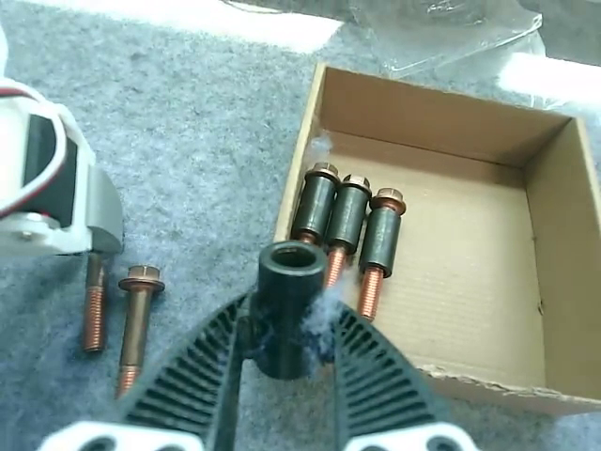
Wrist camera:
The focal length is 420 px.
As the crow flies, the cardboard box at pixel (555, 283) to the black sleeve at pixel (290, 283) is 7.0 inches.
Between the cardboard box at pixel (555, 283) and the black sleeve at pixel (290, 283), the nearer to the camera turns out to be the black sleeve.
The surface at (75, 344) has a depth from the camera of 7.7 inches.
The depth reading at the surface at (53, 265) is 8.3 inches.
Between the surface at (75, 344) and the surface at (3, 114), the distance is 4.4 inches.
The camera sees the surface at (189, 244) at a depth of 8.9 inches.
